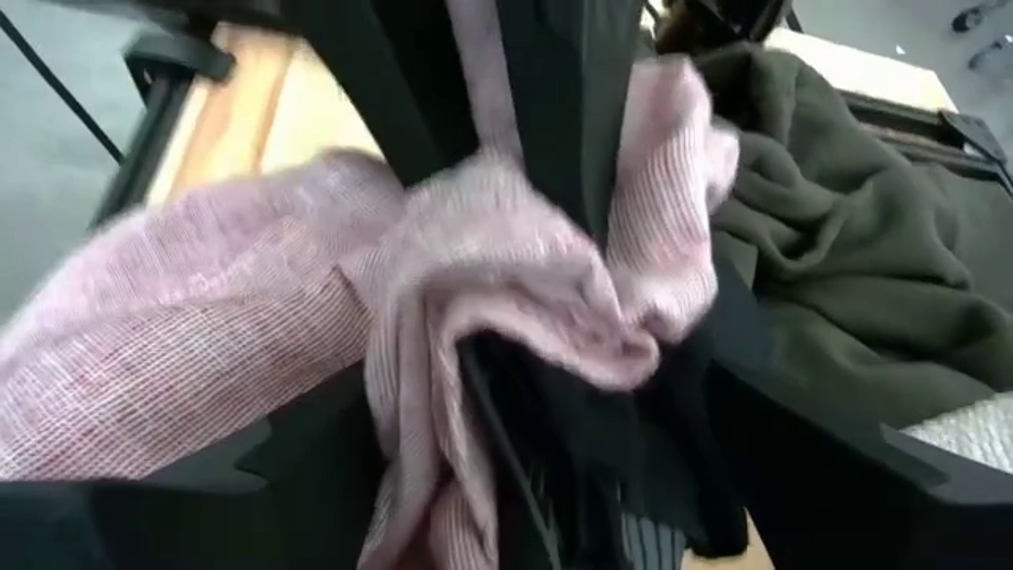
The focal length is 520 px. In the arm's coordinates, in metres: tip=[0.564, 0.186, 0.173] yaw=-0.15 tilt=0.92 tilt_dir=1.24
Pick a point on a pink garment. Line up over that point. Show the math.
Pink garment: pixel (493, 255)
Going straight down, the gripper lands at: (559, 376)
Error right in the picture ≈ -0.023 m
Error up in the picture ≈ -0.002 m
Picture right, in the arm's axes = (cos(yaw), sin(yaw)) = (cos(-0.15), sin(-0.15)) = (0.989, -0.149)
Picture up, in the arm's axes = (-sin(yaw), cos(yaw)) = (0.149, 0.989)
Move = error right × picture right + error up × picture up = -0.023 × (0.989, -0.149) + (-0.002) × (0.149, 0.989) = (-0.023, 0.001) m
Target = tip + move = (0.564, 0.186) + (-0.023, 0.001) = (0.541, 0.187) m
Length of the move = √((-0.023)² + 0.001²) = 0.023 m
Lined up before the move (within 0.02 m)? 0.023 ≥ 0.02, so no
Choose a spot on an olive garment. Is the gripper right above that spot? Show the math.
Olive garment: pixel (855, 238)
Going straight down, the gripper lands at: (559, 376)
Error right in the picture ≈ 0.221 m
Error up in the picture ≈ 0.141 m
Picture right, in the arm's axes = (cos(yaw), sin(yaw)) = (cos(-0.15), sin(-0.15)) = (0.989, -0.149)
Picture up, in the arm's axes = (-sin(yaw), cos(yaw)) = (0.149, 0.989)
Move = error right × picture right + error up × picture up = 0.221 × (0.989, -0.149) + 0.141 × (0.149, 0.989) = (0.240, 0.107) m
Target = tip + move = (0.564, 0.186) + (0.240, 0.107) = (0.804, 0.293) m
Length of the move = √(0.240² + 0.107²) = 0.263 m
Lined up (within 0.02 m)? 0.263 ≥ 0.02, so no
